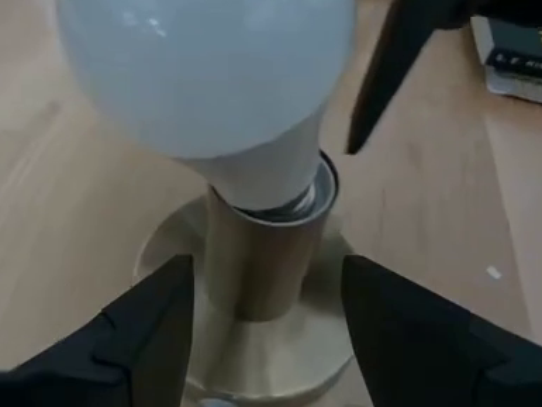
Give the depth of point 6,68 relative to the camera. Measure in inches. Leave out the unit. 11.1
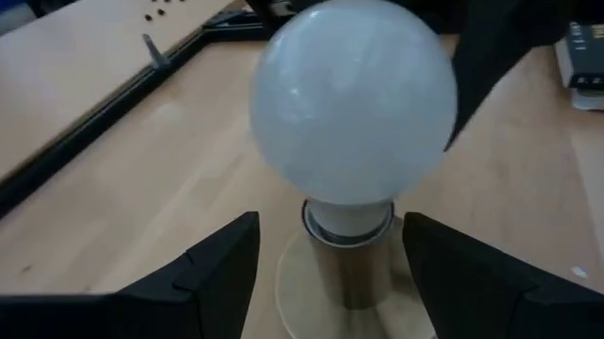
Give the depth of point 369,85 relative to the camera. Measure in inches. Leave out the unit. 3.3
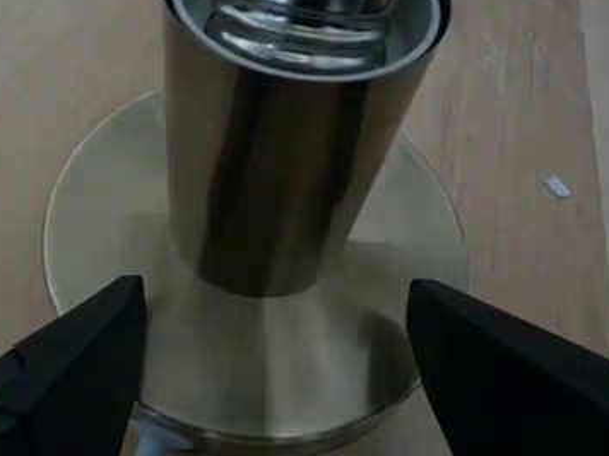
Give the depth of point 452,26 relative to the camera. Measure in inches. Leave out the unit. 8.2
